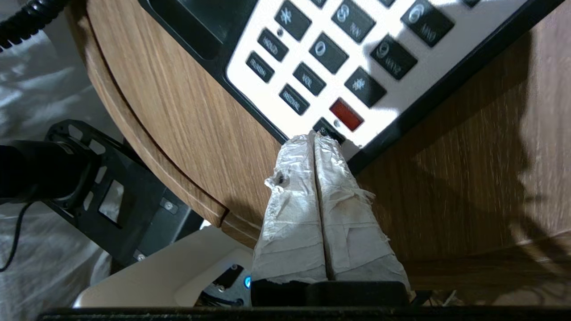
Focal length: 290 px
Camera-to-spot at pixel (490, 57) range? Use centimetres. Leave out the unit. 9.1
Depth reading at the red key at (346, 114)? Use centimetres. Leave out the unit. 12.4
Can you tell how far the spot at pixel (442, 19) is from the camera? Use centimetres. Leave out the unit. 9.1
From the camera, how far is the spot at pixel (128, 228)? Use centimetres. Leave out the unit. 43.0
